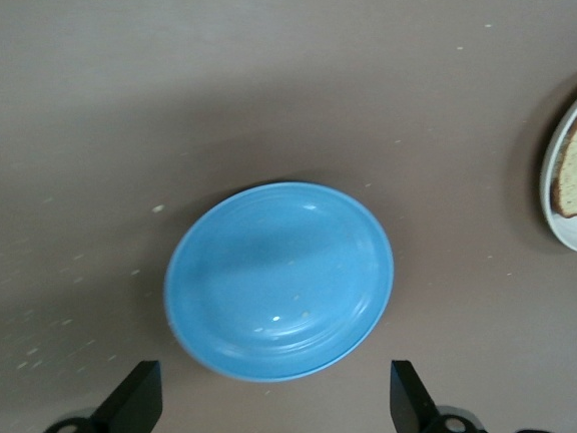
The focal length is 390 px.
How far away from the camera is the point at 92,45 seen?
0.268 metres

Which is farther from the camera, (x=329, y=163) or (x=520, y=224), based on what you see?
(x=520, y=224)

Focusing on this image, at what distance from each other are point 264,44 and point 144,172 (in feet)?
0.437

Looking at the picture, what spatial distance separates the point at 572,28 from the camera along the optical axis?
0.325m

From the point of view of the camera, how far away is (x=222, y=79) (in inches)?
11.42

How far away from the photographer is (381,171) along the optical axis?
0.340 meters

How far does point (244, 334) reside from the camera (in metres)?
0.366

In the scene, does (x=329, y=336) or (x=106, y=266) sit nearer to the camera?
(x=106, y=266)

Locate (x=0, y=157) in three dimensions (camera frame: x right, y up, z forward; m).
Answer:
(-0.205, 0.042, 0.282)

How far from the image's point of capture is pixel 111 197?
1.006 feet

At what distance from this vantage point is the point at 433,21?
30.2 centimetres

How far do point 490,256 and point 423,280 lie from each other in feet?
0.254

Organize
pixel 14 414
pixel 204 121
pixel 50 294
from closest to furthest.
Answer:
pixel 204 121 < pixel 50 294 < pixel 14 414

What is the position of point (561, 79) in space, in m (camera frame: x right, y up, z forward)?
(0.246, 0.124, 0.340)

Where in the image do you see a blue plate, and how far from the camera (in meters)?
[277,278], 0.354 meters

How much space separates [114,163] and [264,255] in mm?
140

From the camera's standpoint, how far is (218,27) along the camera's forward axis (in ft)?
0.911

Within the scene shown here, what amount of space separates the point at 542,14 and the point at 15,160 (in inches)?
16.92
